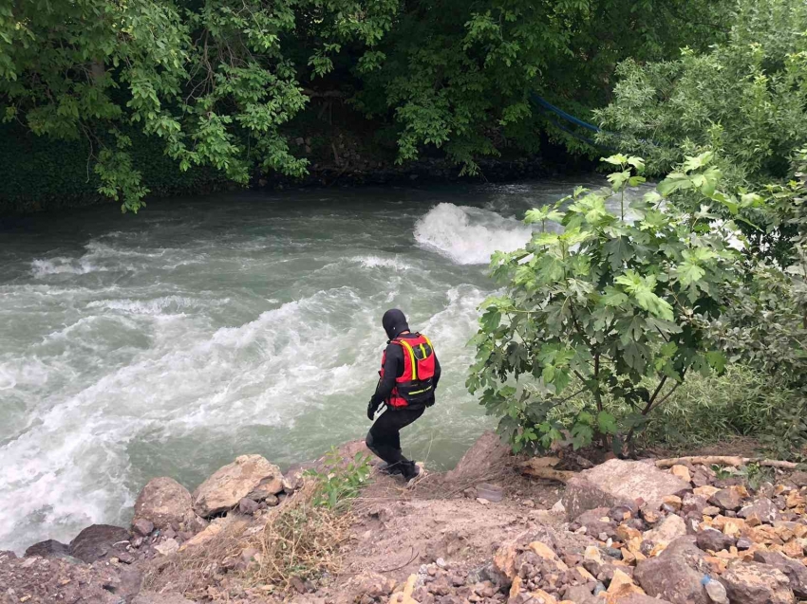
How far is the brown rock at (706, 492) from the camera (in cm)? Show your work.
Endpoints: (692, 490), (720, 489)
Actual span ~ 15.4 cm
Span in pixels = sqrt((720 - 692)**2 + (490 - 489)**2) = 28 px
Focal length ~ 720 px
Distance = focal length * actual span / span in pixels = 720 * 15.4 / 28 = 396.0 cm
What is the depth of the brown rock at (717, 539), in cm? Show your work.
Endpoints: (695, 538), (734, 541)
Actual span ~ 18.7 cm
Span in pixels = sqrt((734 - 695)**2 + (541 - 538)**2) = 39 px
Distance = focal length * actual span / span in pixels = 720 * 18.7 / 39 = 345.2 cm
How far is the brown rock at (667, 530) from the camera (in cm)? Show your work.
Endpoints: (644, 539), (683, 518)
Actual span ~ 22.2 cm
Span in pixels = sqrt((683 - 644)**2 + (539 - 518)**2) = 44 px
Distance = focal length * actual span / span in pixels = 720 * 22.2 / 44 = 363.3 cm
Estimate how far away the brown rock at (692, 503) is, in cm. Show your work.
Endpoints: (682, 503), (707, 503)
Actual span ~ 13.8 cm
Span in pixels = 707 - 682 = 25 px
Distance = focal length * actual span / span in pixels = 720 * 13.8 / 25 = 397.4 cm
